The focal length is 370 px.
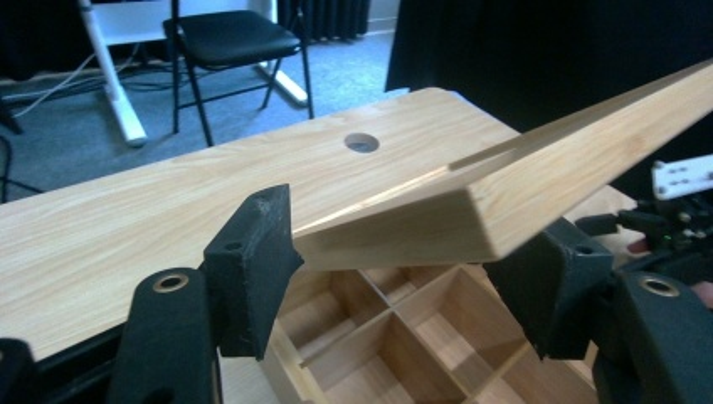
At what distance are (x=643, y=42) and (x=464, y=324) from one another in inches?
44.01

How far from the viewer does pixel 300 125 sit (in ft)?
1.751

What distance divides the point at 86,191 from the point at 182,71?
1585 millimetres

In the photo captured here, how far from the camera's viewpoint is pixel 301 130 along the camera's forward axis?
52.4 centimetres

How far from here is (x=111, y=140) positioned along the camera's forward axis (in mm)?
1372

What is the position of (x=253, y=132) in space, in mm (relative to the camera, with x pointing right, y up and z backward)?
(-419, 285, -1498)

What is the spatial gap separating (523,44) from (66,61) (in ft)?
6.332

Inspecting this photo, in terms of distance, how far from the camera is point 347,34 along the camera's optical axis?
2.372 meters

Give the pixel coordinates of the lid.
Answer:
(538, 160)

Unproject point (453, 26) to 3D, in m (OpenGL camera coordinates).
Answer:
(0.370, 0.659, -1.363)

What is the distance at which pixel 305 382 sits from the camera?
0.202 metres

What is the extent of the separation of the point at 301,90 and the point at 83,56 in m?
1.001

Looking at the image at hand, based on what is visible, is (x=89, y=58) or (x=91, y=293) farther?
(x=89, y=58)

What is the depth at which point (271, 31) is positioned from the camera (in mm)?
1237

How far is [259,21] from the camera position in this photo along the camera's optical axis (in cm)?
129.6

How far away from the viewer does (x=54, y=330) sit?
0.279 m

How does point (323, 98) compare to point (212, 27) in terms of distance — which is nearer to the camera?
point (212, 27)

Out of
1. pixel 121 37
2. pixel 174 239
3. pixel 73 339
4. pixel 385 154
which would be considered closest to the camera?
pixel 73 339
